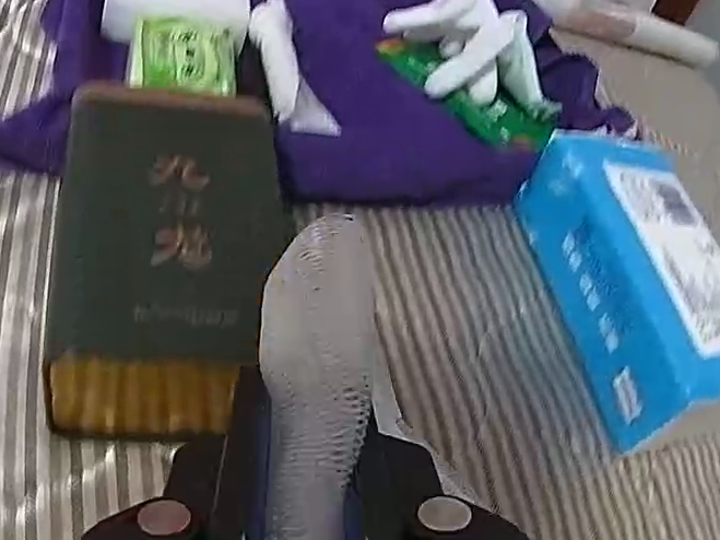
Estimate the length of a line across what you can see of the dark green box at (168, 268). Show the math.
Real span ≈ 12.8 cm
Edge pixels: (153, 437), (185, 90)
Span in the image = √((185 - 153)² + (437 - 90)²) = 348 px
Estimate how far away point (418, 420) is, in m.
0.26
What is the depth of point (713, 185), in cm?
47.2
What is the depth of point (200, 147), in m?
0.24
